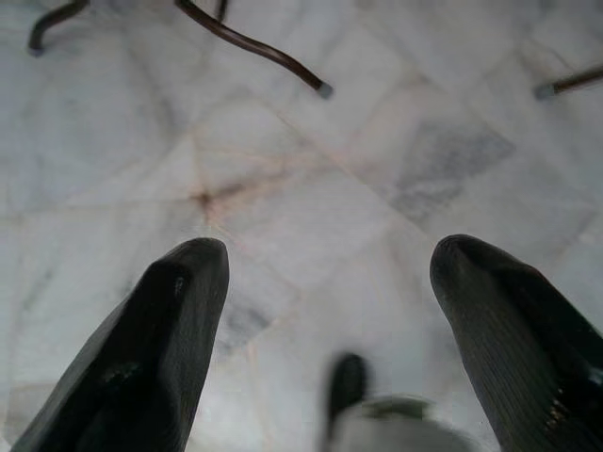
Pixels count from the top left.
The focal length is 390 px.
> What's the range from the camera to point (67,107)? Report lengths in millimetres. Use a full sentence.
The estimated depth of point (67,107) from the camera is 830 millimetres.
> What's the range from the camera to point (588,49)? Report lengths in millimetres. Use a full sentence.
The estimated depth of point (588,49) from the camera is 815 millimetres.
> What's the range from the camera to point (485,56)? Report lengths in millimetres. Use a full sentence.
The estimated depth of point (485,56) from the camera is 818 millimetres.
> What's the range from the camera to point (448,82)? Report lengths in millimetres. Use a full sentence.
The estimated depth of point (448,82) from the camera is 810 millimetres.
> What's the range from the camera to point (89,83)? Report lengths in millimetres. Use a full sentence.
The estimated depth of point (89,83) from the camera is 836 millimetres.
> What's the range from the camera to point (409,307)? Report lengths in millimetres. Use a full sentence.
The estimated depth of point (409,307) from the camera is 679 millimetres.
